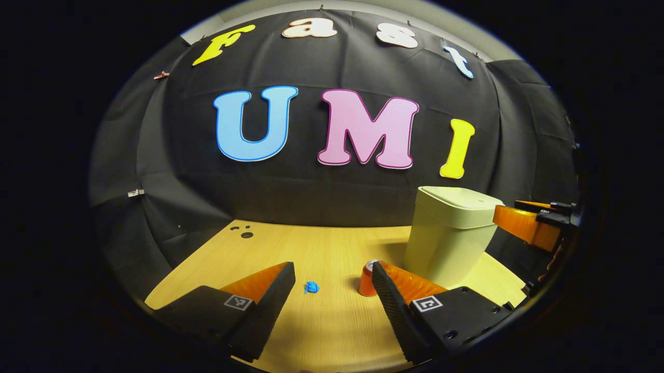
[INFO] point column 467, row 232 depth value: 0.243 m
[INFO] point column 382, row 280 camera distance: 0.116 m
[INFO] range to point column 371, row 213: 0.684 m
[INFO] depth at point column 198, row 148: 0.499 m
